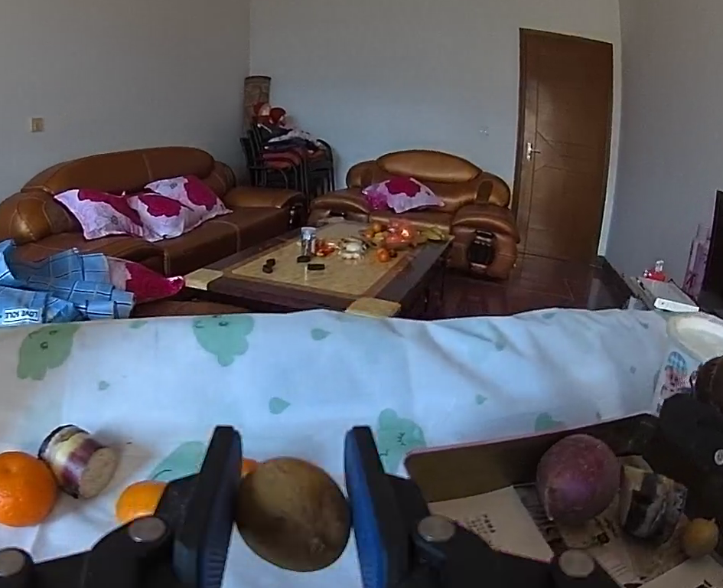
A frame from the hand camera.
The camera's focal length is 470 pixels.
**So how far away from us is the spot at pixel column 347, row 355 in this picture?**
32.0 cm.

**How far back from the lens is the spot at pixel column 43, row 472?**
20.0 cm.

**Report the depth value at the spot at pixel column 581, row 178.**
390.6 cm.

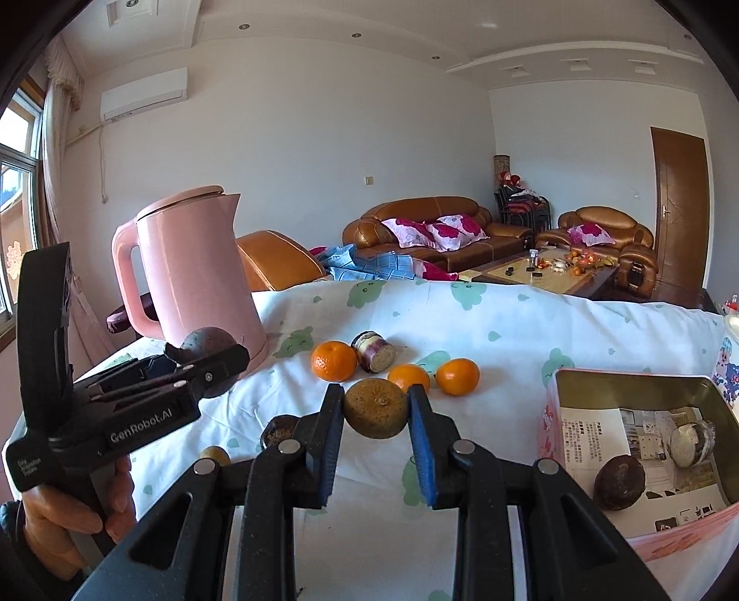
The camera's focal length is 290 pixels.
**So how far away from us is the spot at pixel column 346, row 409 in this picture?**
10.5 cm.

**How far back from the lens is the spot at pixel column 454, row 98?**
314.9 cm.

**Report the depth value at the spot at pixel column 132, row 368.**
14.6 cm.

